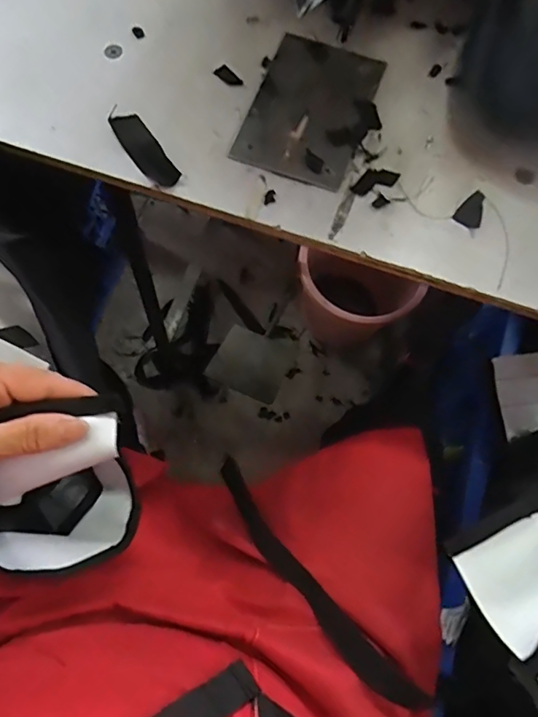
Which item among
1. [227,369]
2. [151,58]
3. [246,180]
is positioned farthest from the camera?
[227,369]

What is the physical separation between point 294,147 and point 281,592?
1.228 ft

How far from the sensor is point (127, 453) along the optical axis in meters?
0.489

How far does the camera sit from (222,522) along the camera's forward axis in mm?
515

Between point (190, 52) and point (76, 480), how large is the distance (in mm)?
384

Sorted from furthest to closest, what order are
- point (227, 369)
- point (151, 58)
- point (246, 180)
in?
point (227, 369)
point (151, 58)
point (246, 180)

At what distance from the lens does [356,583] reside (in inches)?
17.12

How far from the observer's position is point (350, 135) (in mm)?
414

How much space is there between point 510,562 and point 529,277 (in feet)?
0.668

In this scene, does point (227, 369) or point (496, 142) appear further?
point (227, 369)

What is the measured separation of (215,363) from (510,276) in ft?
1.742

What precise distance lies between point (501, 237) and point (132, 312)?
0.822 meters

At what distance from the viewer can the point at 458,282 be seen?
0.382 meters

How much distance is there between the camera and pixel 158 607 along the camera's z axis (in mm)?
398

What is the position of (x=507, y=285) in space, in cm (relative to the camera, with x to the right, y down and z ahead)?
(17.7, -5.4, 37.9)

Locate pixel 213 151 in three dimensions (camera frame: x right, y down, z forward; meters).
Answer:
(-0.044, -0.165, 0.406)

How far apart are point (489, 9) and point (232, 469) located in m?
0.481

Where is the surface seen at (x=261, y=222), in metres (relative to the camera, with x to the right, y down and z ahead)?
(-0.006, -0.105, 0.393)

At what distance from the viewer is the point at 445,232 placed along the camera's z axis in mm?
392

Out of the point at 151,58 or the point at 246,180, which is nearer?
the point at 246,180

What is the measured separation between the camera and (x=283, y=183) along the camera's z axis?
405 mm

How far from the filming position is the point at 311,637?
0.401 metres
